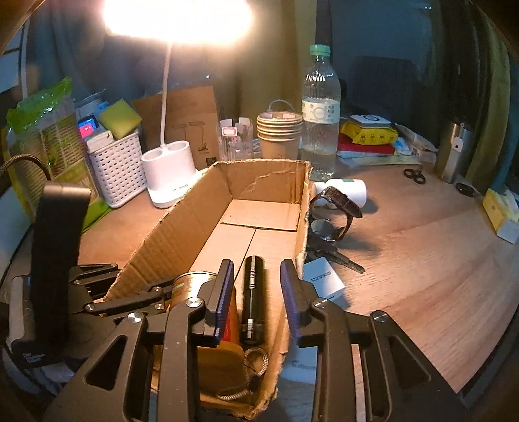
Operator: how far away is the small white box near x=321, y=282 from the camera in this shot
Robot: 0.169 m.
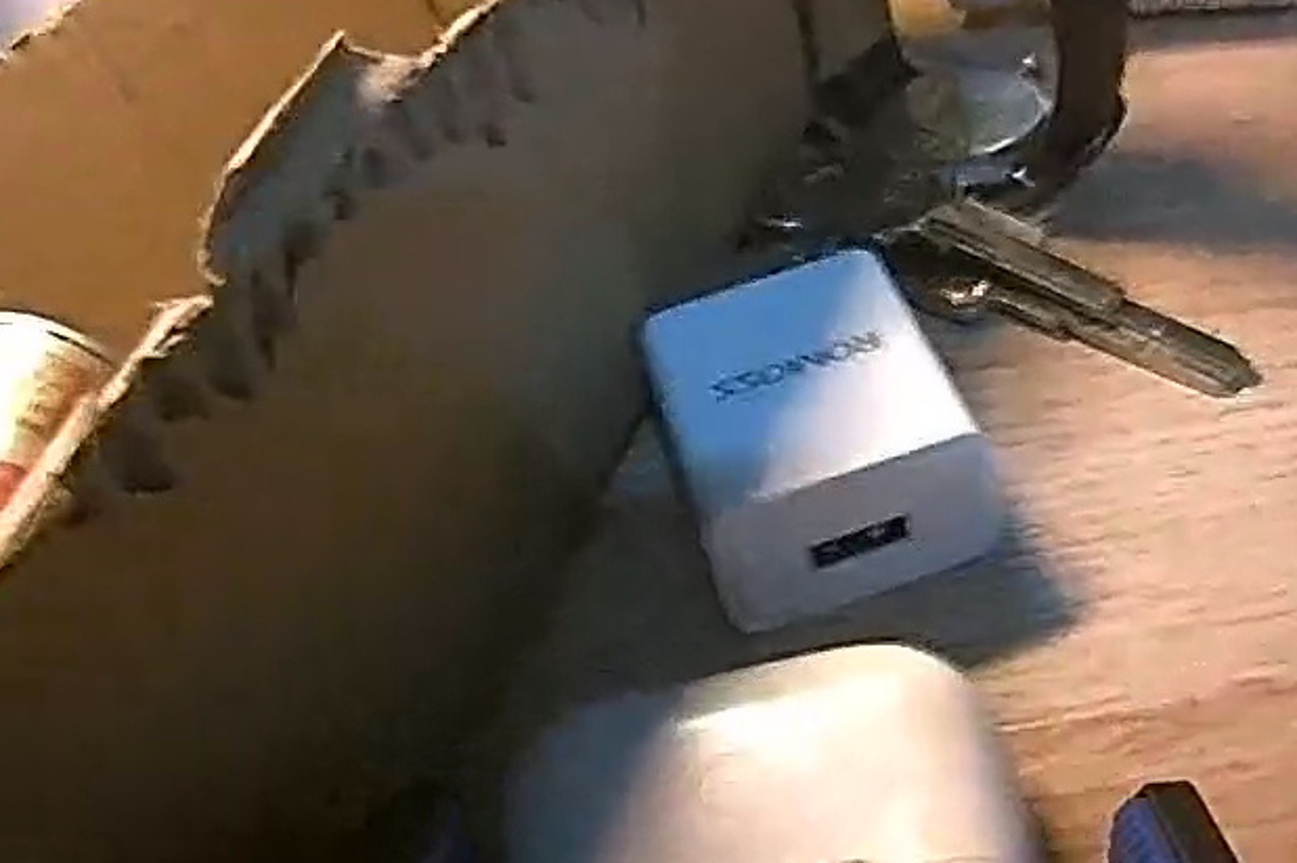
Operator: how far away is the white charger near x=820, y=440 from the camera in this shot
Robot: 0.150 m.
